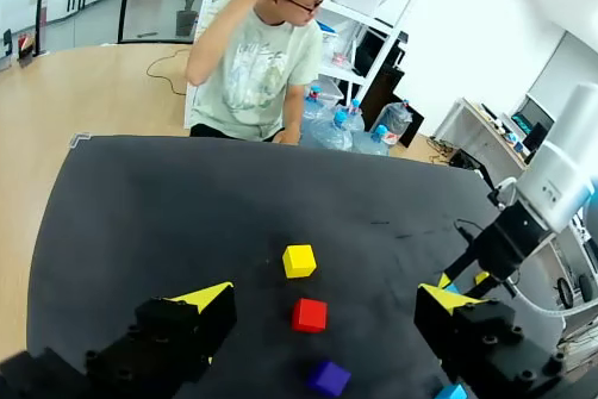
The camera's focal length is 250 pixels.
Is the width of the yellow cube at (298, 259) smaller than 6.6 cm? Answer: yes
If the robot picked up the purple cube at (330, 378), which horizontal direction would it need to carry it to reach the blue cube at (454, 392)? Answer: right
To reach the yellow cube at (298, 259), which way would the blue cube at (454, 392) need to slide across the image, right or left? Answer: left
Which direction, right or left, gets the blue cube at (454, 392) over to the red cube at (309, 316)? Answer: left
To get the blue cube at (454, 392) onto the yellow cube at (298, 259), is the required image direction down or up? Answer: up
